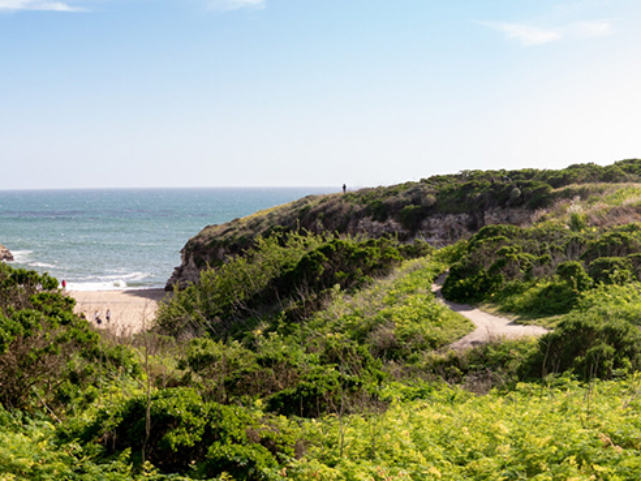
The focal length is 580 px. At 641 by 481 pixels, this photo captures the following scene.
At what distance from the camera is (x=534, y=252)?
17859mm

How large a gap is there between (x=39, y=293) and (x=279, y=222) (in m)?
35.6

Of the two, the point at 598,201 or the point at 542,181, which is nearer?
the point at 598,201

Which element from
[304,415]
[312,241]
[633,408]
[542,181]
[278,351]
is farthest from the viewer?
[542,181]

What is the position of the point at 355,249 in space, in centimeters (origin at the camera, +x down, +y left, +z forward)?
(30, -110, 1862)

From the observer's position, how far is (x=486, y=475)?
4.93 m

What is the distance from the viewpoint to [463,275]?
17.1 metres

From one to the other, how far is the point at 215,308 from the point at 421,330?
8757 mm

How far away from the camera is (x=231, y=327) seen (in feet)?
56.2

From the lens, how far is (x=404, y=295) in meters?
15.2

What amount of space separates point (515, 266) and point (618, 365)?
7625 mm

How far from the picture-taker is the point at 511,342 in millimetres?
11011

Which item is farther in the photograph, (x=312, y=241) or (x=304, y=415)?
(x=312, y=241)

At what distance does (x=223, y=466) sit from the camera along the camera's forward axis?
5307 mm

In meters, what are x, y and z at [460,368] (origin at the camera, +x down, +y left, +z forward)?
(2.38, -2.60, 10.88)

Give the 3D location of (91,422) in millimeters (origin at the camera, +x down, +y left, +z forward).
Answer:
(1946, 2437, 6020)

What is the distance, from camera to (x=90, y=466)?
500 cm

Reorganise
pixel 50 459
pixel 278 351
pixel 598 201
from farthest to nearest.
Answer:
pixel 598 201 > pixel 278 351 > pixel 50 459

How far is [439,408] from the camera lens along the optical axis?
753 cm

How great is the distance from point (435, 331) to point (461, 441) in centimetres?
683

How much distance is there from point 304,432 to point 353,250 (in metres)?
12.3

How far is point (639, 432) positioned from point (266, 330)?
1094cm

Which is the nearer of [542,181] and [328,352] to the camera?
[328,352]
